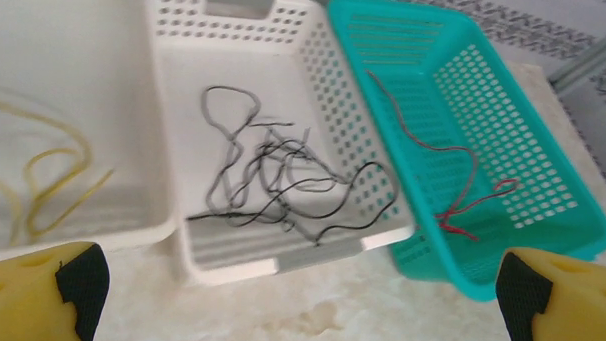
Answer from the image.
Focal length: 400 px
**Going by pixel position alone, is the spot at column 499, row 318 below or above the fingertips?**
Below

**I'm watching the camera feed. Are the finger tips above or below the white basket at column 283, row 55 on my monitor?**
Below

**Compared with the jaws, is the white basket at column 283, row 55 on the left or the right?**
Left

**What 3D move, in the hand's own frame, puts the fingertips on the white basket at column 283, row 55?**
24 mm left; 79 mm down; 439 mm forward

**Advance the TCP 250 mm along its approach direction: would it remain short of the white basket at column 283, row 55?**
Yes

